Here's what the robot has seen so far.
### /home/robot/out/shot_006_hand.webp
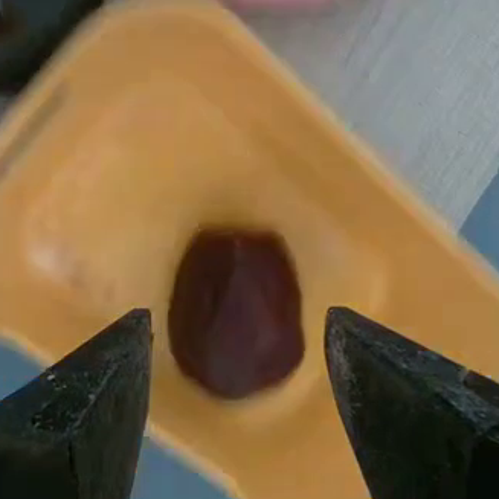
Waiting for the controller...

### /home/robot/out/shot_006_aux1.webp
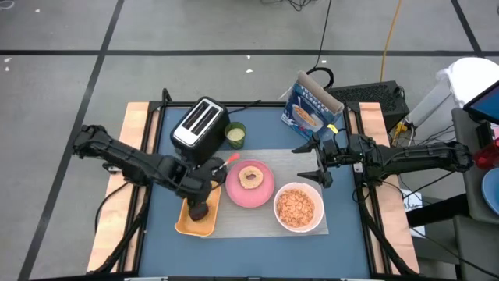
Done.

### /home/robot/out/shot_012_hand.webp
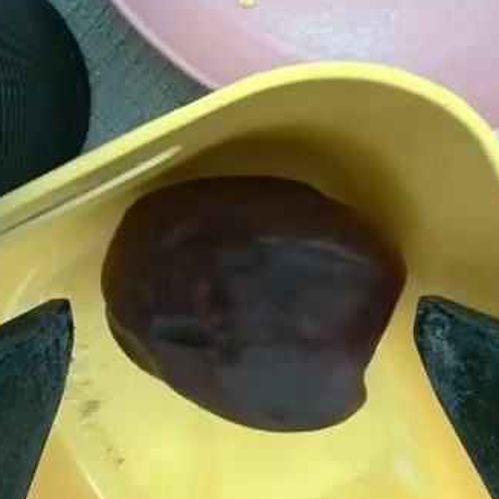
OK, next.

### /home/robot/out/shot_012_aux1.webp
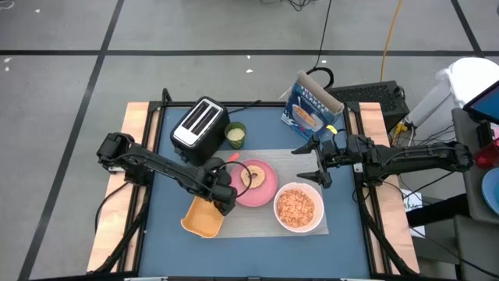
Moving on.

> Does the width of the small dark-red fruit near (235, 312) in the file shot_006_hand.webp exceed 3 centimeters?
Yep.
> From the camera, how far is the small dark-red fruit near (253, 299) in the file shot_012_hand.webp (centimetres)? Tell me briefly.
Its depth is about 11.0 centimeters.
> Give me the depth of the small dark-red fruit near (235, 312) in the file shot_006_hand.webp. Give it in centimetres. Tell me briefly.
Maybe 19.6 centimeters.
